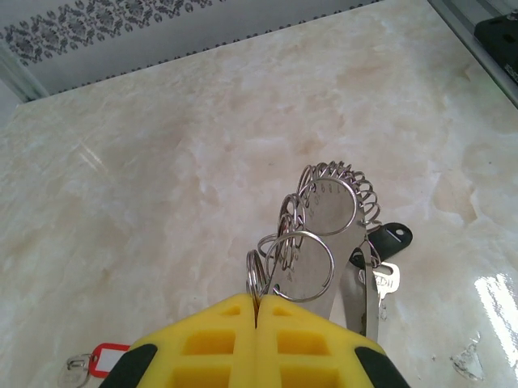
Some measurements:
**Question:** how far from the black tag seen at (x=390, y=238) are the gripper tips right now
**Answer:** 14.6 centimeters.

